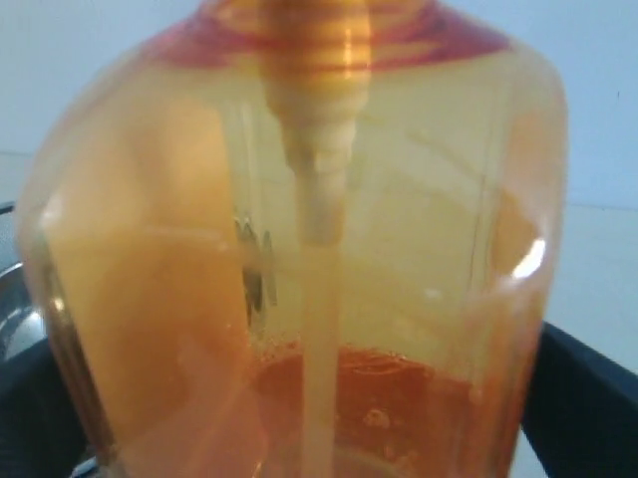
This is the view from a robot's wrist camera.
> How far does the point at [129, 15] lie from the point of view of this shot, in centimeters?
~45.6 cm.
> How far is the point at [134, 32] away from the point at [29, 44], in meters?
~0.127 m.
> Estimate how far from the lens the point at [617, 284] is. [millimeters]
~335 mm.
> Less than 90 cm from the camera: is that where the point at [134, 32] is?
Yes.
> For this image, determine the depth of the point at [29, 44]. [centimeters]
~50.3 cm.
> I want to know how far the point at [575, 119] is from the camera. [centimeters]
~40.3 cm.
